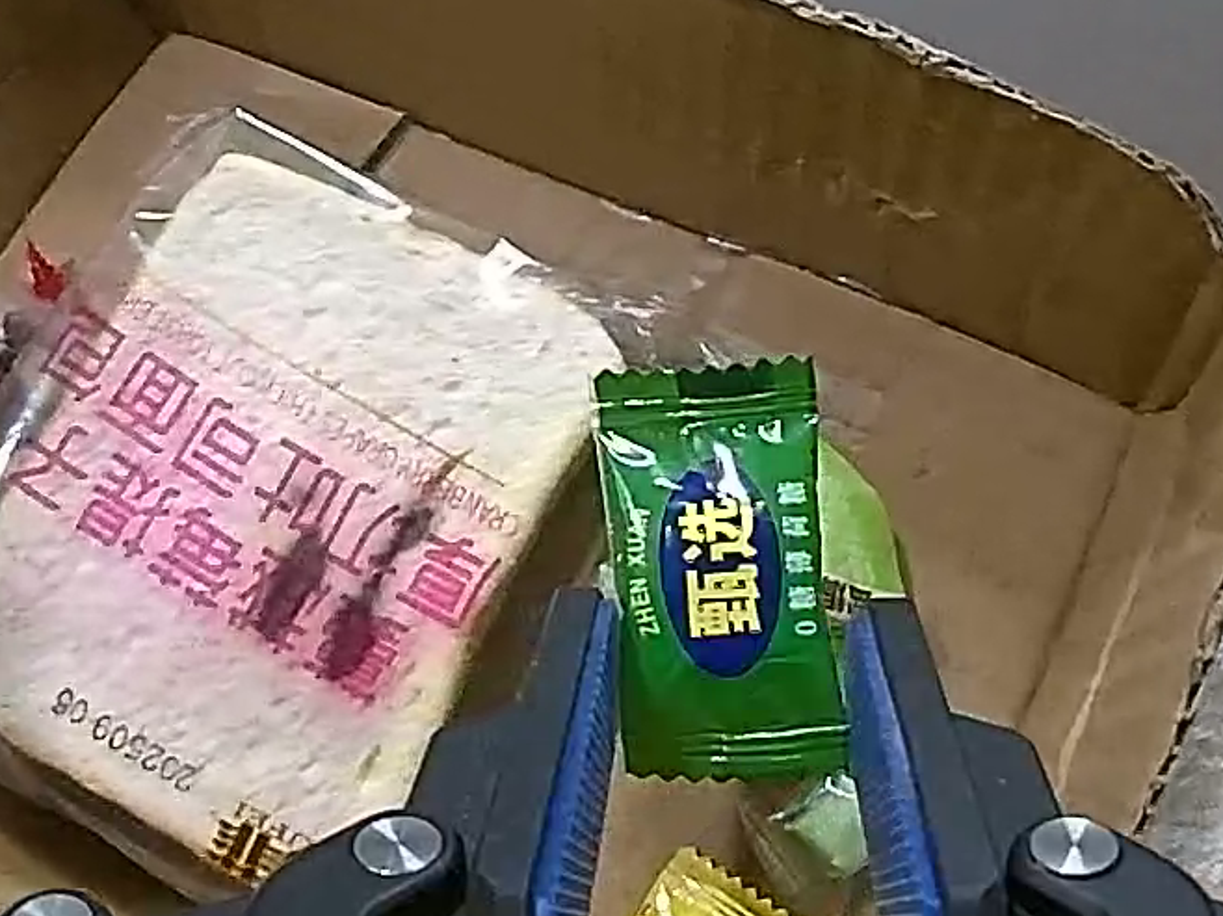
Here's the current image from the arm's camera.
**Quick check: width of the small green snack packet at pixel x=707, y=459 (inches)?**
0.8in

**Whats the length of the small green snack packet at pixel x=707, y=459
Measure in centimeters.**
4.5cm

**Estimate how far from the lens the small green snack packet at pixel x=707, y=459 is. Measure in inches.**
4.9in

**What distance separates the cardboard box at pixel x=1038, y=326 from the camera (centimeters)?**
19.3cm

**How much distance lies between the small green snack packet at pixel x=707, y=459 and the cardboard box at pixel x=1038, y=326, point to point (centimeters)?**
9.0cm

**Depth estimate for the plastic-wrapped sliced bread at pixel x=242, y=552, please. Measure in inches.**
6.0in

